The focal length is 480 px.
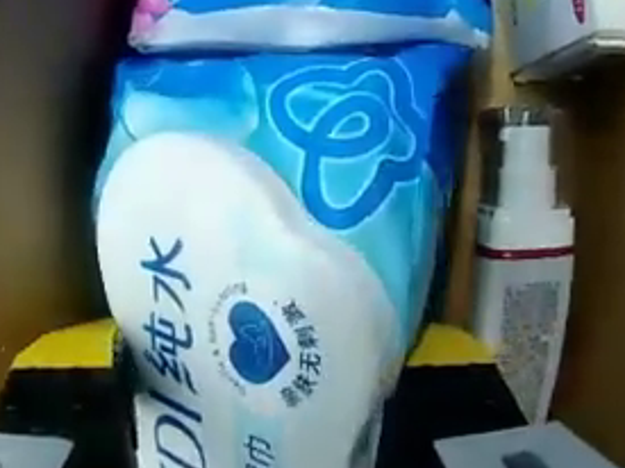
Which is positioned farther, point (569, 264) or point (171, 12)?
point (569, 264)

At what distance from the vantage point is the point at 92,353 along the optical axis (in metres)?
0.09

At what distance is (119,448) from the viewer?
0.230 feet

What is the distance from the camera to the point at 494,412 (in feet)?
0.25

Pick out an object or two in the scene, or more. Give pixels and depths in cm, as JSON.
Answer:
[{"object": "wet wipes pack", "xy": [257, 339], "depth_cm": 8.8}]

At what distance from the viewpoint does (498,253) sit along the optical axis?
0.12 metres

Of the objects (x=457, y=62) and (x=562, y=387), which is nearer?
(x=457, y=62)

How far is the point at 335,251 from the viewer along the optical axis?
3.27 inches

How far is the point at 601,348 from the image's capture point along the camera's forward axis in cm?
13.2

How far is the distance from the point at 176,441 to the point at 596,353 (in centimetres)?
12.5

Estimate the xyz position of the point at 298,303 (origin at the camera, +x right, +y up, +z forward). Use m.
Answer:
(-0.002, -0.012, 0.083)

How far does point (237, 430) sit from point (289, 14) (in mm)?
87

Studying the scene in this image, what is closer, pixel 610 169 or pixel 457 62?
pixel 457 62

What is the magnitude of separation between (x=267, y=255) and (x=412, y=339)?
3.5 cm

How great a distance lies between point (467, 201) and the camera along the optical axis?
0.471ft

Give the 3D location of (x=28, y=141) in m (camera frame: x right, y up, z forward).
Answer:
(-0.060, 0.017, 0.089)

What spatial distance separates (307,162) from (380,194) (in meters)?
0.01

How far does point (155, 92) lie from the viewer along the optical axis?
10.1 cm
